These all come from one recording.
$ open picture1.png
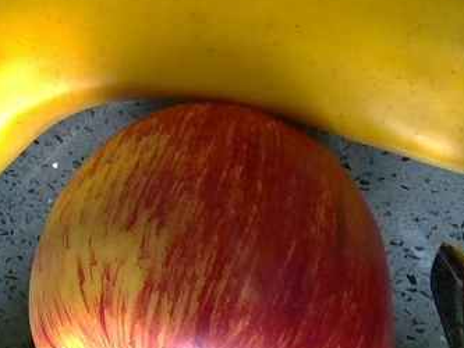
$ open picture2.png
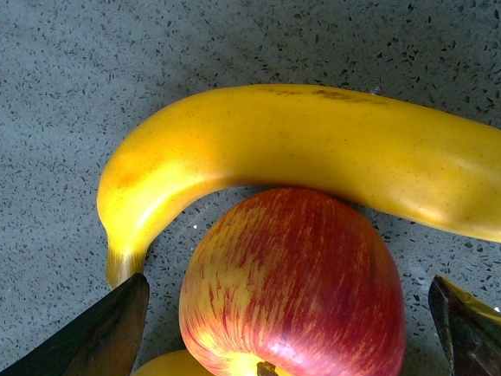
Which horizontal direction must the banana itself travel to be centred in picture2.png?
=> left
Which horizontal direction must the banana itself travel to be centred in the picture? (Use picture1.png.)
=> left
